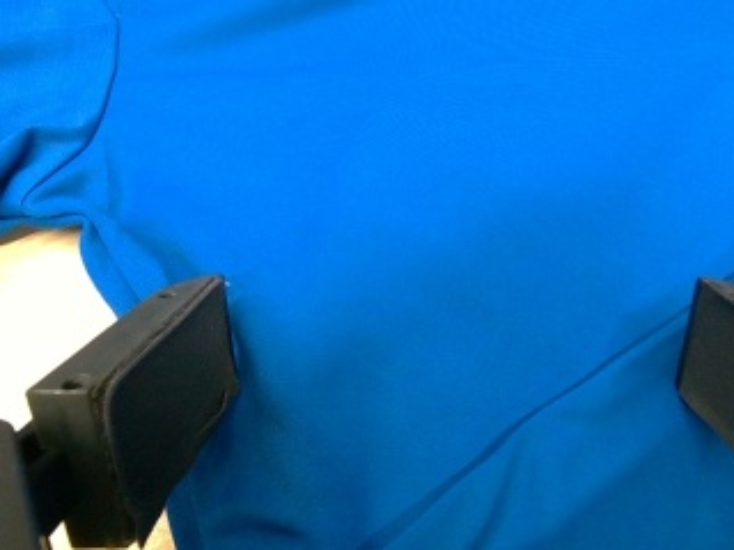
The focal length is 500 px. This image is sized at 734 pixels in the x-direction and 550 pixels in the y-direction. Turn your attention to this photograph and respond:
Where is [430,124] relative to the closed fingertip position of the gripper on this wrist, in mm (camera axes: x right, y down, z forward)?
(-4, -44, 7)

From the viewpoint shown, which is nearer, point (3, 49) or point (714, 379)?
point (714, 379)

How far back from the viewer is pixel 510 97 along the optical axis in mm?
123

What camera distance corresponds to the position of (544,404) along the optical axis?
86 millimetres

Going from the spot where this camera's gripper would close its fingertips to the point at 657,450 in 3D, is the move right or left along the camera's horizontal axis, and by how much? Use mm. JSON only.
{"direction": "right", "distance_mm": 30}

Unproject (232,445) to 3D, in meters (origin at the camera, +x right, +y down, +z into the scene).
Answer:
(-0.023, 0.029, 0.086)

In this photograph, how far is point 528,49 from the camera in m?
0.132

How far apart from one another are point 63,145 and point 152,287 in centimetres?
4.4

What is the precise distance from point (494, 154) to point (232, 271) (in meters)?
0.063

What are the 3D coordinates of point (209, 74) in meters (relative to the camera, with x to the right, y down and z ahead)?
(-0.040, -0.051, 0.130)

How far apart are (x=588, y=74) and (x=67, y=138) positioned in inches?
5.01

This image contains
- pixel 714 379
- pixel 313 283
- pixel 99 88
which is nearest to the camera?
pixel 714 379

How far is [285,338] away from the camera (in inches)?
3.73

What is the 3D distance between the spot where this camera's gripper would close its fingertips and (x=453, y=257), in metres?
0.016

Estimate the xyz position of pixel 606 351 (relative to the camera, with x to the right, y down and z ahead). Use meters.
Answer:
(0.045, 0.014, 0.089)

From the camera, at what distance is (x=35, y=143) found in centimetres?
11.7

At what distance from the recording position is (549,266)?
0.098 metres

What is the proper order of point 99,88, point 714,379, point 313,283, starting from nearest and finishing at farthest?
1. point 714,379
2. point 313,283
3. point 99,88

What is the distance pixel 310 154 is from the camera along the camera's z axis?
115 mm

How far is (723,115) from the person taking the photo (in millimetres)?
116

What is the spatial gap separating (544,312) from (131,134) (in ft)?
0.331

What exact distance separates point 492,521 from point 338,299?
47 millimetres

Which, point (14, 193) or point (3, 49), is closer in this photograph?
point (14, 193)

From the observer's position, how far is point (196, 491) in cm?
8.4

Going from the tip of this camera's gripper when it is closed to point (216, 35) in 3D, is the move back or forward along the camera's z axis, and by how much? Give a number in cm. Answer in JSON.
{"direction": "forward", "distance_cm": 2.7}

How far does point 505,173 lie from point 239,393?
72 millimetres

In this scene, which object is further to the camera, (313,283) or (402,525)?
(313,283)
